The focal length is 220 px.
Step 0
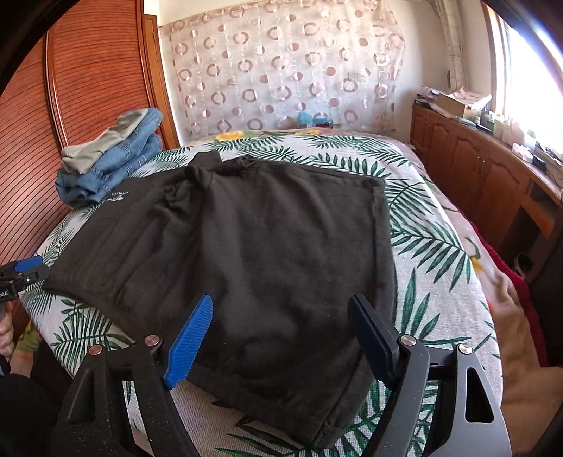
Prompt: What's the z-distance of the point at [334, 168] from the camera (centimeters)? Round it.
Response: 36cm

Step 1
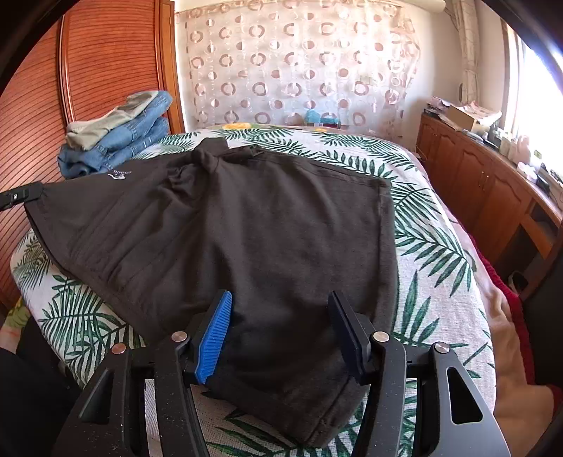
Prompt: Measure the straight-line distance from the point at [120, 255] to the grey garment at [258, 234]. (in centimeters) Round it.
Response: 13cm

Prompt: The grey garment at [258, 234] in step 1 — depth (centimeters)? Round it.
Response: 17cm

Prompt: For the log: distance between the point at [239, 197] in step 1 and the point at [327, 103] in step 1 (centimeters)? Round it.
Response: 205cm

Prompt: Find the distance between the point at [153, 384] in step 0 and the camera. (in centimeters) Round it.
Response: 5cm

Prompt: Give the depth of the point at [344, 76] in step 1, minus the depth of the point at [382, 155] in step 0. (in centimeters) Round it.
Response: 116cm

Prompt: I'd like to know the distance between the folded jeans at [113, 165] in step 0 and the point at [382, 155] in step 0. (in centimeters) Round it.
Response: 53cm

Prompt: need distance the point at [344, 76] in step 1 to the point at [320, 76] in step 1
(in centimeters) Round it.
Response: 22cm

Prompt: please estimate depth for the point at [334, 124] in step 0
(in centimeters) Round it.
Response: 186cm

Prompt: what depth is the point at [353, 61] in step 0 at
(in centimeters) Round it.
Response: 142cm

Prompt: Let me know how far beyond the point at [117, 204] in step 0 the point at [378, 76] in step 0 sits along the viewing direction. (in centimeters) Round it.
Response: 115cm

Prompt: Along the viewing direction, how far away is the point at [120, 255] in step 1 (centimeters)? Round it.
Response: 16cm

